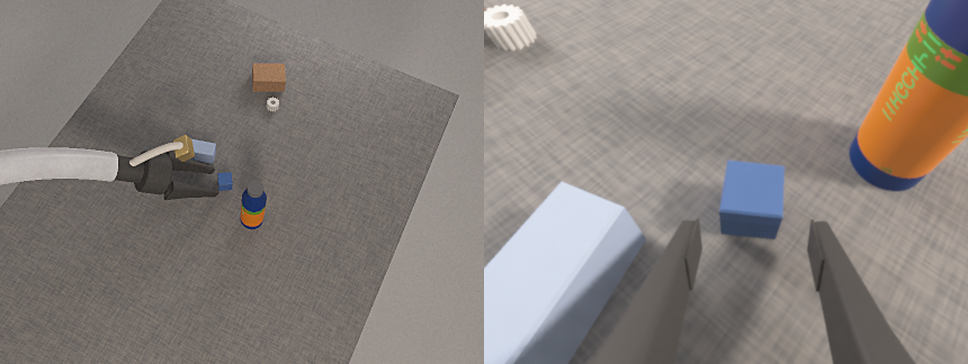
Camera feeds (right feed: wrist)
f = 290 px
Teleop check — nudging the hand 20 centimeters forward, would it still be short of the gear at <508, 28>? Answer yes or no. no
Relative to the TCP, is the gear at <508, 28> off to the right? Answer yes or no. no
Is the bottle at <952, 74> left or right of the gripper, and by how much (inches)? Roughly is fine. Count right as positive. +3
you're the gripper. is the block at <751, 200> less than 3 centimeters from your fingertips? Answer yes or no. yes
